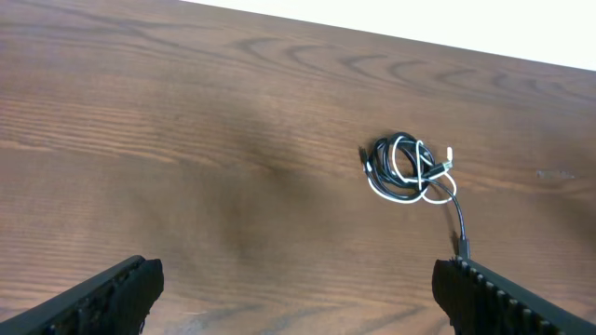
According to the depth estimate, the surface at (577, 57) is 27.4 inches from the camera.
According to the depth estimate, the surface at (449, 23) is 24.4 inches from the camera.
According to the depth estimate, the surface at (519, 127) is 23.1 inches from the camera.
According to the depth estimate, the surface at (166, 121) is 17.7 inches from the camera.
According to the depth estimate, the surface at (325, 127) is 19.7 inches from the camera.
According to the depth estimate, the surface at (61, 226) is 14.2 inches from the camera.
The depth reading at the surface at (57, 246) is 13.8 inches.
